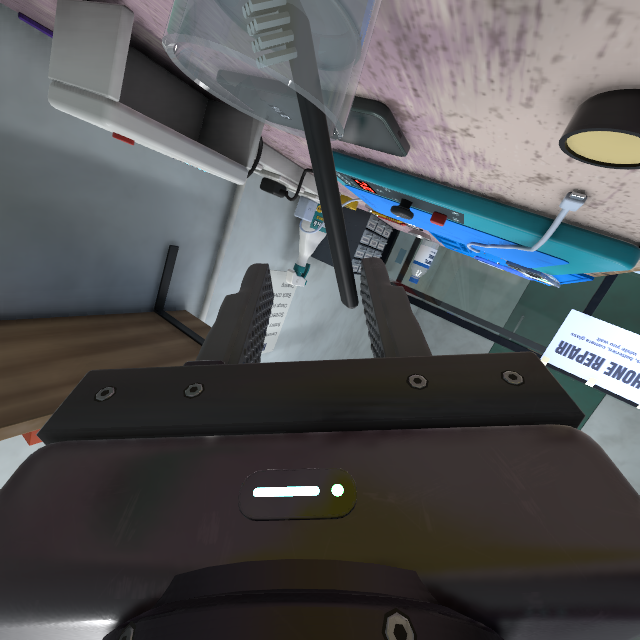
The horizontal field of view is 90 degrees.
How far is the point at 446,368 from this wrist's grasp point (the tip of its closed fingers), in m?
0.099

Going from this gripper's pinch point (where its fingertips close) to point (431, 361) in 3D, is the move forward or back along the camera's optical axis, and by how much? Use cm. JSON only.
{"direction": "back", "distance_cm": 8.6}

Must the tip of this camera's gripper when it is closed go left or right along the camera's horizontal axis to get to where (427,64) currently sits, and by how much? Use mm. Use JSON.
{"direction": "right", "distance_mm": 50}

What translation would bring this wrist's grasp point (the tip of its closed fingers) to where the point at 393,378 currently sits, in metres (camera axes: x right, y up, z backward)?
(0.019, -0.034, 0.090)

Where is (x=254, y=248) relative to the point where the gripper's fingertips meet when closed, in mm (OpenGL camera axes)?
(-165, 161, -655)

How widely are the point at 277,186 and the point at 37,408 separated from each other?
0.474 metres

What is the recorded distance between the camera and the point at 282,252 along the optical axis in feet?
3.033

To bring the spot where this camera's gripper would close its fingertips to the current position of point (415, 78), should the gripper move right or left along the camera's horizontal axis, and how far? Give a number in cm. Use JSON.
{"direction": "right", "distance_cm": 4.9}

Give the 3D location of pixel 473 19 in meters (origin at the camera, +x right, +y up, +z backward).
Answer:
(0.052, 0.103, -0.109)

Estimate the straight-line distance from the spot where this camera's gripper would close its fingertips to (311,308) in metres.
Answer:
1.085

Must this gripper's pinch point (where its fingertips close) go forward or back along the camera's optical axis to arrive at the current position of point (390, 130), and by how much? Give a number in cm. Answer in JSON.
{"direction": "forward", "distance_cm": 5.3}

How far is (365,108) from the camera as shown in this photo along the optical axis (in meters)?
0.201

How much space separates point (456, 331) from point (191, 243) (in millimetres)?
2949

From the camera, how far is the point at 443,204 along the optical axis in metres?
0.320

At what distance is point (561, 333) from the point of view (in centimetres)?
114.5

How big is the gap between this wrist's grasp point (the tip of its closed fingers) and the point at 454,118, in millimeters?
124

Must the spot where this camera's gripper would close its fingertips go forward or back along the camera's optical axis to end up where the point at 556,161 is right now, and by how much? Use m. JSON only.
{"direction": "forward", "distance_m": 0.022}

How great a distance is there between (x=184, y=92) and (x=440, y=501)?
427 mm

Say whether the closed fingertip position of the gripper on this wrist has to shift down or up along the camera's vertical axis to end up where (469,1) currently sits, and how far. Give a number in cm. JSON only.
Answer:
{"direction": "up", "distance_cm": 8.1}

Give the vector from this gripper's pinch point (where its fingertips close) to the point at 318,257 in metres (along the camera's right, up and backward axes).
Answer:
(-0.003, 0.177, -0.857)
